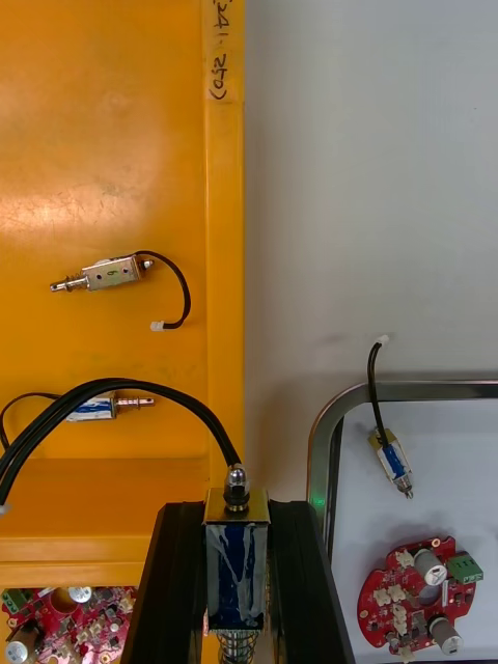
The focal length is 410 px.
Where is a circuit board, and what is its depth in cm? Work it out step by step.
Pixel: (398, 605)
Edge pixels: (369, 642), (457, 554)
Apparent size = √((457 - 369)² + (642 - 554)²) = 124 px
Real size ≈ 8.7 cm
Depth = focal length · real size / apparent size = 410 · 8.7 / 124 = 28.8 cm
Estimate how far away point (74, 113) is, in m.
0.22
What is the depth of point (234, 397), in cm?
18.8
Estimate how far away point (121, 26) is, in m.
0.21
